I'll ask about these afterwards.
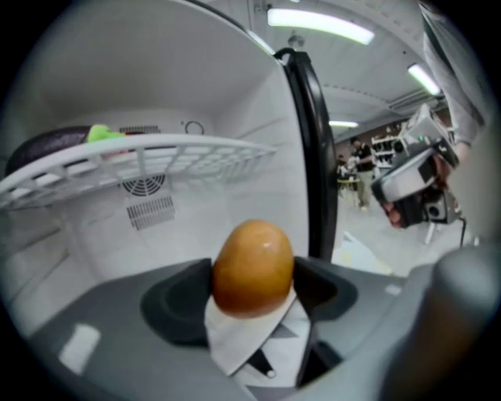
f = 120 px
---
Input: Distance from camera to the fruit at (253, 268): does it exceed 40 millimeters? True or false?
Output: True.
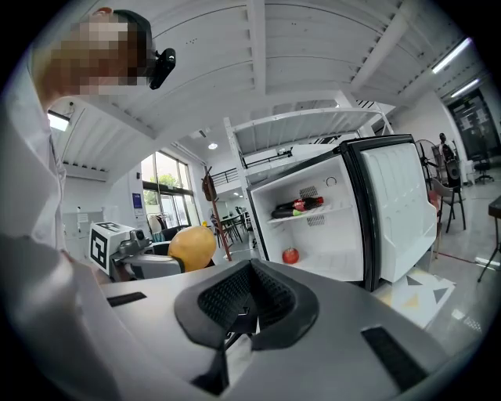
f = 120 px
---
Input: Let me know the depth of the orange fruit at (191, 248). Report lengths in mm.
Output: 143 millimeters.
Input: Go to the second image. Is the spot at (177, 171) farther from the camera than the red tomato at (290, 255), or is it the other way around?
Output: The spot at (177, 171).
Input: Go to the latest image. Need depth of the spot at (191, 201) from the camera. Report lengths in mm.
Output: 5780 millimeters.
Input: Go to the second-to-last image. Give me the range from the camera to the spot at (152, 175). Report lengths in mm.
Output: 179 millimeters.
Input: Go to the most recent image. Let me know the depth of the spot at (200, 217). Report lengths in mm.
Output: 5945 millimeters.
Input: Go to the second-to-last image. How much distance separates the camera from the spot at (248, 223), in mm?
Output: 92 millimeters.
